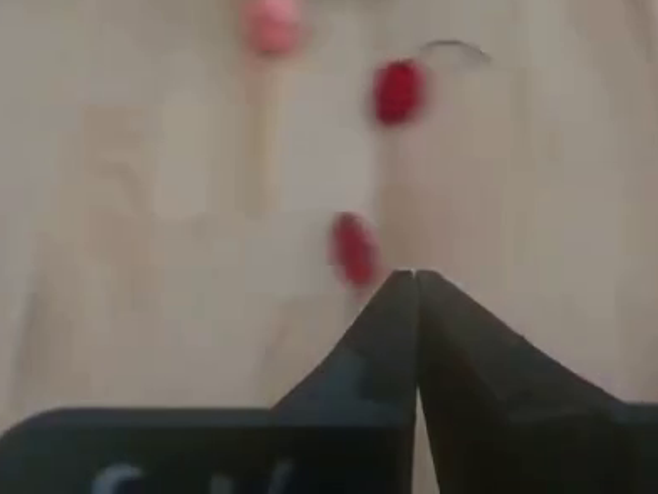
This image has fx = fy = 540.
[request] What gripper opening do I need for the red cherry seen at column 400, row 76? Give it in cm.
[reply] 2.1 cm
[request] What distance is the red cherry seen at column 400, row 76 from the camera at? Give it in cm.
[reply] 23.6 cm
